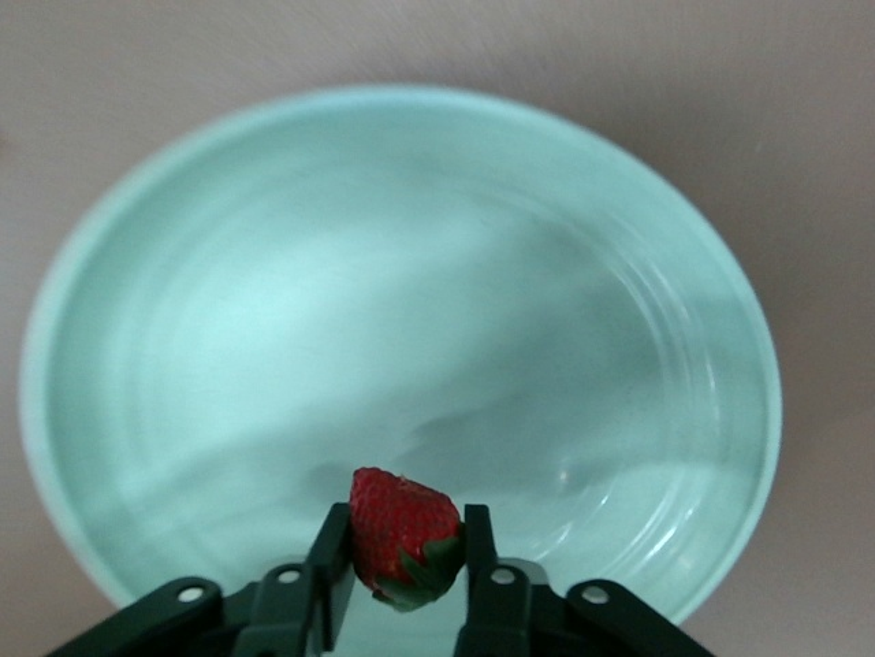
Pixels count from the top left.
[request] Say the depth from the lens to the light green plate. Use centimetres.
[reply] Maybe 14.7 cm.
